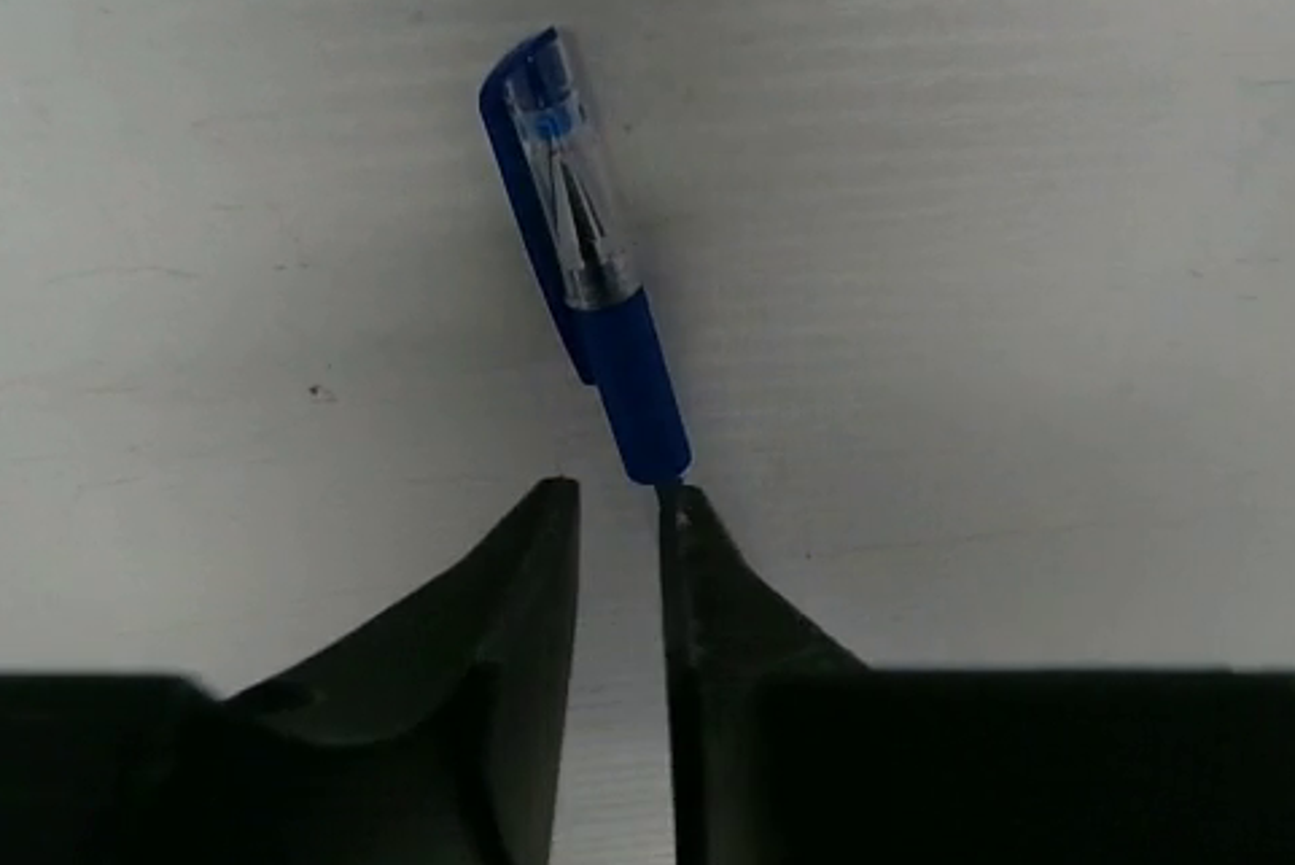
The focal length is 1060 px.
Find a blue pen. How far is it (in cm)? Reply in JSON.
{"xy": [582, 254], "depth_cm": 14.2}
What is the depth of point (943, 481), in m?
0.168
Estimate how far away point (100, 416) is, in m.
0.160
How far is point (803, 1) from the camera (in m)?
0.130
